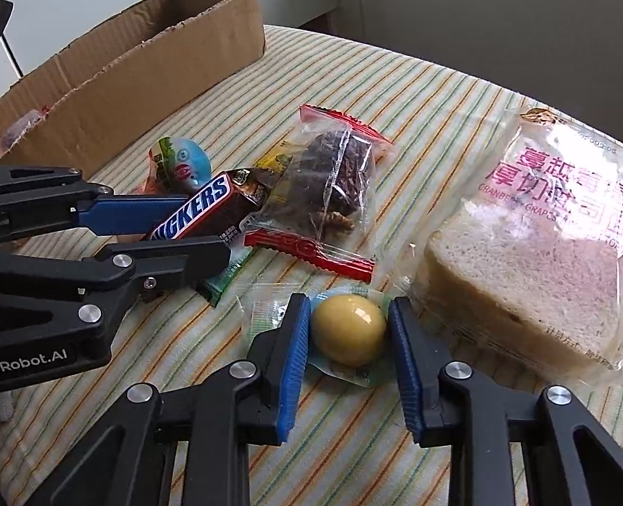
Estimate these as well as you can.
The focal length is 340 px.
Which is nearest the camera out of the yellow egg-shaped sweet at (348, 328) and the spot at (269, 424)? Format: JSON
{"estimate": "spot at (269, 424)"}
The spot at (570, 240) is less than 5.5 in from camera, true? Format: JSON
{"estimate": true}
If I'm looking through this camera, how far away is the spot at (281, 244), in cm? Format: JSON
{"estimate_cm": 14.5}
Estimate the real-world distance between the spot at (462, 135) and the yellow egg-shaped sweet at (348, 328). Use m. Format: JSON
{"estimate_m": 0.135}
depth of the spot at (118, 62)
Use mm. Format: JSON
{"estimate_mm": 157}
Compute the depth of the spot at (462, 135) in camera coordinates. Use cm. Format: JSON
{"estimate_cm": 17.5}
